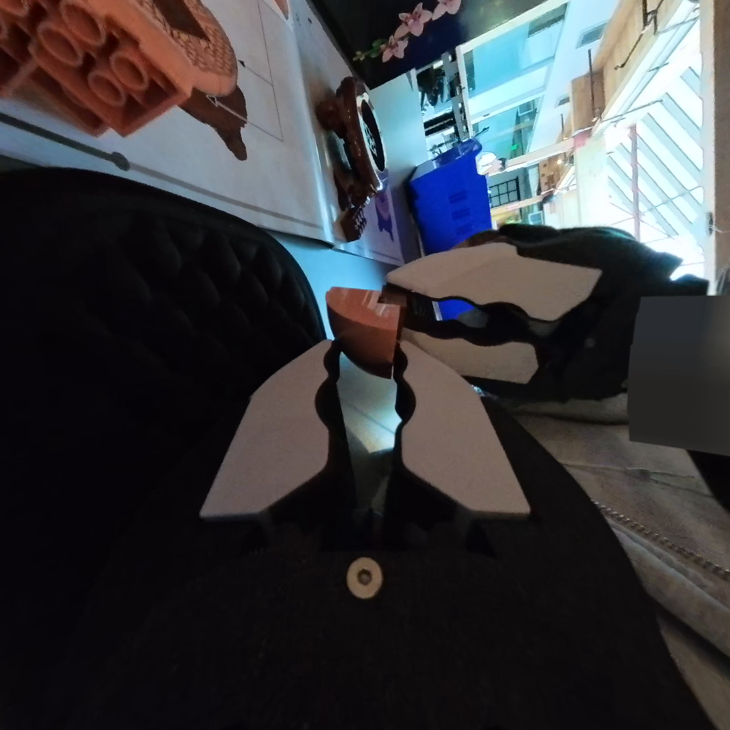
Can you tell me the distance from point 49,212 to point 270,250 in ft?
0.23

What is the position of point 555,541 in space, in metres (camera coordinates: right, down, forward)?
(0.036, 0.033, 0.058)

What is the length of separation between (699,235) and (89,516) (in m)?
5.24

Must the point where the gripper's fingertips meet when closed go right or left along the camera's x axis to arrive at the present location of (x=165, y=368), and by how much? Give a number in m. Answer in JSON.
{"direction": "left", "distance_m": 0.054}

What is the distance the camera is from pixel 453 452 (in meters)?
0.08

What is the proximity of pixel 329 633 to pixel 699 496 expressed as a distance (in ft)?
0.76

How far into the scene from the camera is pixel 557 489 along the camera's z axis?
0.219ft

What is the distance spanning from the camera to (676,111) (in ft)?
13.20

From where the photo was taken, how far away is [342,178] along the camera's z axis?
0.24 meters

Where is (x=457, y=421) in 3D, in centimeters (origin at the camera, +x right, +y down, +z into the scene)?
(2.6, 1.6, 8.5)

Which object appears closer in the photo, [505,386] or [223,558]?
[223,558]

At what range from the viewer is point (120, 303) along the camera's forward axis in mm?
75

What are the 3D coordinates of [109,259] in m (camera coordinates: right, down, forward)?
(-0.062, -0.026, 0.074)

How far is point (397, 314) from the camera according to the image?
0.12 metres

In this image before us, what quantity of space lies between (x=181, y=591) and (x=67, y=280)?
0.07 m

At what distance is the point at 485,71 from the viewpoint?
438.7cm

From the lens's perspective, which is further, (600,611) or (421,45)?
(421,45)

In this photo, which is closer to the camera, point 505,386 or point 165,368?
point 165,368

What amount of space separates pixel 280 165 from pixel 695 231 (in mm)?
5290

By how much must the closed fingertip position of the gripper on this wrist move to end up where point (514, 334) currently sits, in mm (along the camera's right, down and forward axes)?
(78, -7, 15)

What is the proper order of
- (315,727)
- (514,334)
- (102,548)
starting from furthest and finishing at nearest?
(514,334)
(102,548)
(315,727)

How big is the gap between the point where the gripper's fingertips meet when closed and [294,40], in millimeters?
189

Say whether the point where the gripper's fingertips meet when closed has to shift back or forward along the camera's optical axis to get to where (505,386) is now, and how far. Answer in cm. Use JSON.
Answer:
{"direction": "forward", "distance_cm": 2.8}

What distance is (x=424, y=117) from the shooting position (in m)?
3.60

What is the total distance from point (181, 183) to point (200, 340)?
2.44 inches

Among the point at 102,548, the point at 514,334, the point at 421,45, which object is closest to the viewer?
the point at 102,548

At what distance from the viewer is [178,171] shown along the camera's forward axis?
10.9 cm
